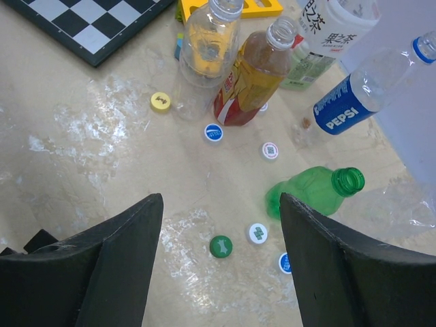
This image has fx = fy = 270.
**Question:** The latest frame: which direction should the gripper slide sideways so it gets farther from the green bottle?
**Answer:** left

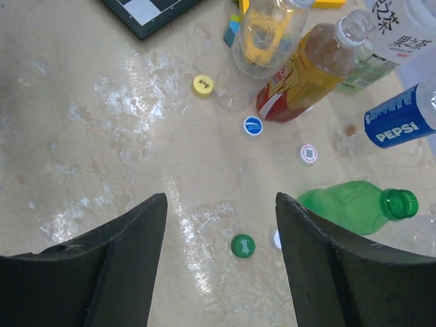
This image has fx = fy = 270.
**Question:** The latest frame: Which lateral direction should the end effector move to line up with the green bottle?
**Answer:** right

